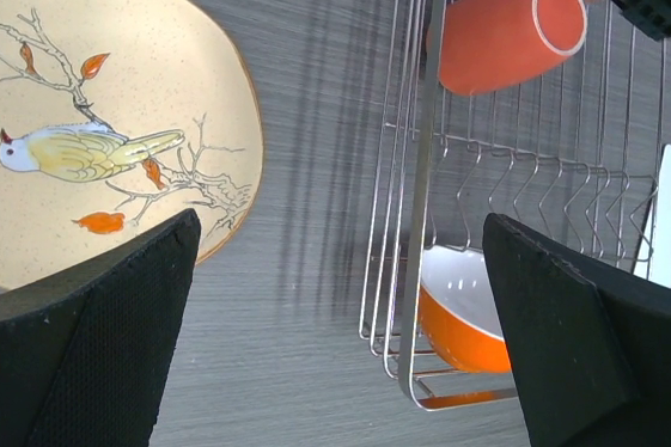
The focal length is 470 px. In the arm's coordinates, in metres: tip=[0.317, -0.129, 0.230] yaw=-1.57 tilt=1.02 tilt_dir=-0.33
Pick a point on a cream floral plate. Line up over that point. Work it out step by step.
Cream floral plate: pixel (117, 114)
Where the gripper would land: (214, 208)
Error right in the image ~ -0.061 m
Error up in the image ~ 0.061 m
Image right, in the arm's axes = (cos(yaw), sin(yaw)) = (cos(-1.57), sin(-1.57)) = (0.001, -1.000)
Image up, in the arm's axes = (-sin(yaw), cos(yaw)) = (1.000, 0.001)
Move = error right * image right + error up * image up = -0.061 * (0.001, -1.000) + 0.061 * (1.000, 0.001) = (0.061, 0.061) m
New position = tip + move = (0.317, -0.129) + (0.061, 0.061) = (0.378, -0.068) m
Length of the move = sqrt(0.061**2 + 0.061**2) = 0.086 m
Lined up already (within 0.02 m)? 0.086 >= 0.02, so no
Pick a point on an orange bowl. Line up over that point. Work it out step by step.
Orange bowl: pixel (457, 281)
Where the gripper would land: (214, 208)
Error right in the image ~ 0.183 m
Error up in the image ~ -0.060 m
Image right, in the arm's axes = (cos(yaw), sin(yaw)) = (cos(-1.57), sin(-1.57)) = (0.001, -1.000)
Image up, in the arm's axes = (-sin(yaw), cos(yaw)) = (1.000, 0.001)
Move = error right * image right + error up * image up = 0.183 * (0.001, -1.000) + (-0.060) * (1.000, 0.001) = (-0.060, -0.183) m
New position = tip + move = (0.317, -0.129) + (-0.060, -0.183) = (0.257, -0.312) m
Length of the move = sqrt((-0.060)**2 + (-0.183)**2) = 0.193 m
Lined up already (within 0.02 m)? 0.193 >= 0.02, so no
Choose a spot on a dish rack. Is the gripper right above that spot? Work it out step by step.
Dish rack: pixel (544, 151)
Where the gripper would land: (214, 208)
Error right in the image ~ 0.346 m
Error up in the image ~ 0.055 m
Image right, in the arm's axes = (cos(yaw), sin(yaw)) = (cos(-1.57), sin(-1.57)) = (0.001, -1.000)
Image up, in the arm's axes = (-sin(yaw), cos(yaw)) = (1.000, 0.001)
Move = error right * image right + error up * image up = 0.346 * (0.001, -1.000) + 0.055 * (1.000, 0.001) = (0.055, -0.346) m
New position = tip + move = (0.317, -0.129) + (0.055, -0.346) = (0.372, -0.475) m
Length of the move = sqrt(0.055**2 + (-0.346)**2) = 0.350 m
Lined up (within 0.02 m)? 0.350 >= 0.02, so no
